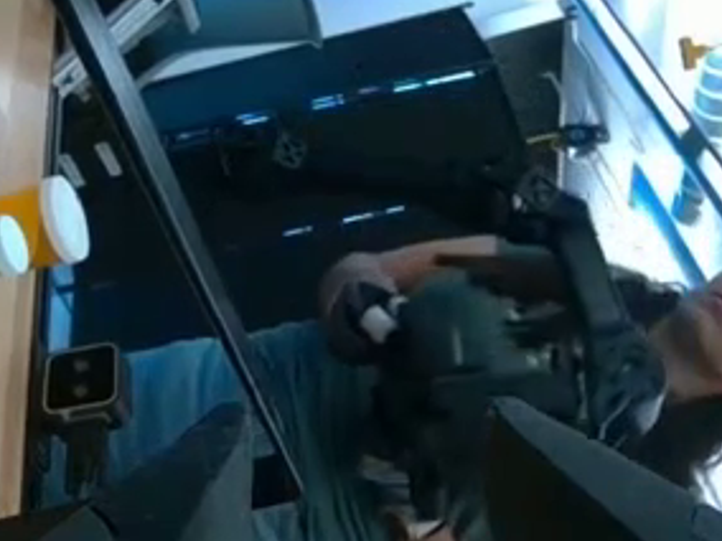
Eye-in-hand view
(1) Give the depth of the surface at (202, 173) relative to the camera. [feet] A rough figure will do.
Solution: 3 feet
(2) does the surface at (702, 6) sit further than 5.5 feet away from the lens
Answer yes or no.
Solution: yes
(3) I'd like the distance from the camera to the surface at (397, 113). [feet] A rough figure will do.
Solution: 10 feet
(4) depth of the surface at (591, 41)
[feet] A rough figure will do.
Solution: 12 feet
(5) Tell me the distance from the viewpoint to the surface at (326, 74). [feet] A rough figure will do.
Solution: 11 feet
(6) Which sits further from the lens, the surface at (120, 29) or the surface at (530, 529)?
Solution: the surface at (120, 29)
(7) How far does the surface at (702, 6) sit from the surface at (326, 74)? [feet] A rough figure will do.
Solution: 5 feet
